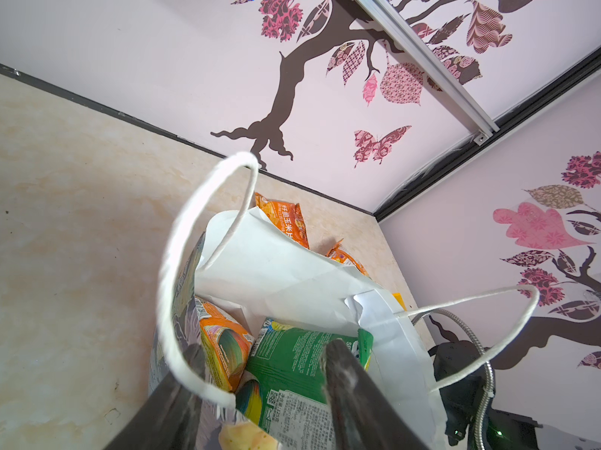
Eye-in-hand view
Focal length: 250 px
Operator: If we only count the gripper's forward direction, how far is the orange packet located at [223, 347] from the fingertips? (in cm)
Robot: 12.0 cm
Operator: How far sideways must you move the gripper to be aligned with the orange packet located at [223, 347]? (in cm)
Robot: left by 4.1 cm
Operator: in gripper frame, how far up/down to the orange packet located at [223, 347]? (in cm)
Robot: down by 15.2 cm
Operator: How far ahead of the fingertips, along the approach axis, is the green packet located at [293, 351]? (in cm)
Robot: 11.9 cm
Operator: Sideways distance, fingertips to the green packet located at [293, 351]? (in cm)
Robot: right by 3.3 cm
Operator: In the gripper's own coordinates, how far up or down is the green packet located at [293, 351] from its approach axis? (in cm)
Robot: down by 15.8 cm
